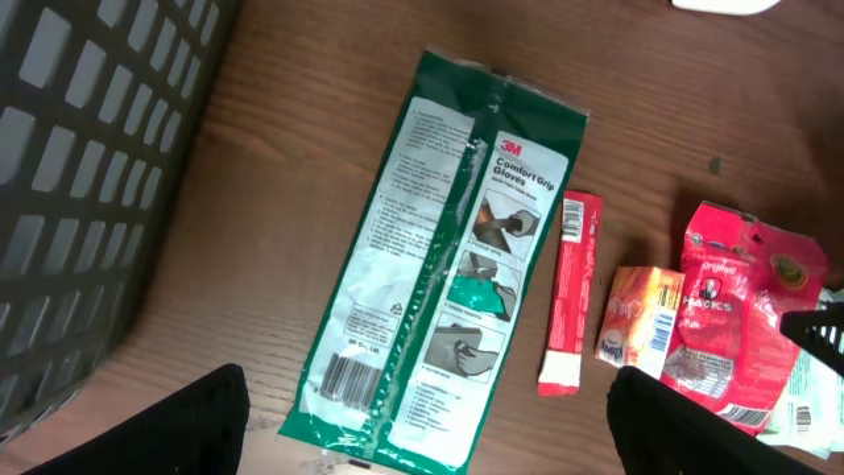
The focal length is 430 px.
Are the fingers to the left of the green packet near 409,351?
No
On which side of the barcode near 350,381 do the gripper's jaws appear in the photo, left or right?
Right
